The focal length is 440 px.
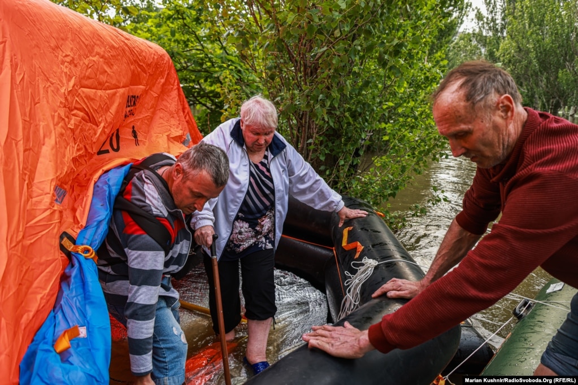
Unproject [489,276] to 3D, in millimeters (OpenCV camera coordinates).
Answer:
(619, 259, 1369)

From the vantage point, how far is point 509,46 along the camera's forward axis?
23422 mm

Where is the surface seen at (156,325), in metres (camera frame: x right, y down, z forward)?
(-0.62, 0.62, 2.07)

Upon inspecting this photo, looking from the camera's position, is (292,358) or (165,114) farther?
(165,114)

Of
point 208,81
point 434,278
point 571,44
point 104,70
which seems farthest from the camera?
point 571,44

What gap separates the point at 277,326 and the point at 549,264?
2.21 meters

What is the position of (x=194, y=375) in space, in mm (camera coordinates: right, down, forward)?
(-578, 1120, 2717)

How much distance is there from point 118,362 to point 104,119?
1.50 metres

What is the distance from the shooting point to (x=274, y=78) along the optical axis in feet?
14.0

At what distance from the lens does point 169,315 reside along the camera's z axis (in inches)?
83.7

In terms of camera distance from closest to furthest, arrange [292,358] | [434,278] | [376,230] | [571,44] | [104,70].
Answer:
[292,358]
[434,278]
[104,70]
[376,230]
[571,44]

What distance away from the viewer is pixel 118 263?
6.61ft

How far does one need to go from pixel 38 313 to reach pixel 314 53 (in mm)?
3016

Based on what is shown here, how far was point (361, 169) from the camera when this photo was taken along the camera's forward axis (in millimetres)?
5961

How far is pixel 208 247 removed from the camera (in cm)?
250

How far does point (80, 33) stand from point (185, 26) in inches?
154

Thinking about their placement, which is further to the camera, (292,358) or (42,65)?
(42,65)

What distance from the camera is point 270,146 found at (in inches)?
110

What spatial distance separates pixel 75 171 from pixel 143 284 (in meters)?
0.75

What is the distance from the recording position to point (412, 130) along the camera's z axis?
509 centimetres

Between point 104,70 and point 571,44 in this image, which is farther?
point 571,44

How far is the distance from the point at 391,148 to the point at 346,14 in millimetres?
1917

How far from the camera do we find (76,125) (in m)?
2.26
